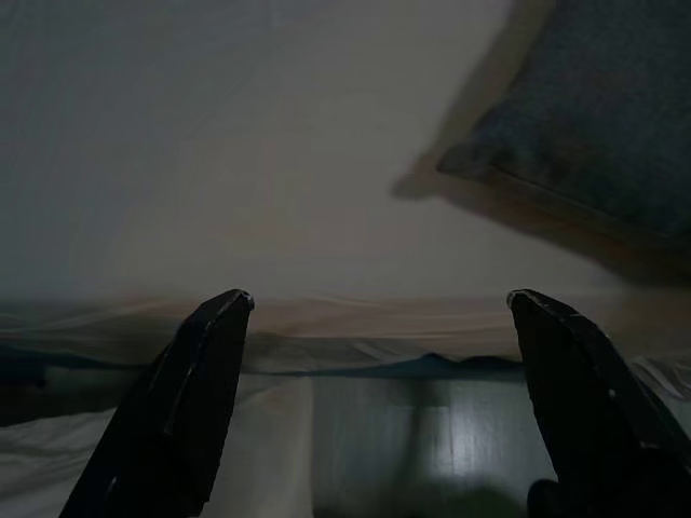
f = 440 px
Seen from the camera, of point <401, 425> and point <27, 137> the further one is point <401, 425>.
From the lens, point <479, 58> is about 342 millimeters away.
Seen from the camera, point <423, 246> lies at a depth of 293 millimeters.
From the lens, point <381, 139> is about 319 millimeters away.
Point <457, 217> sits 295 millimeters from the camera.
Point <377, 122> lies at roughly 325 millimeters from the camera.
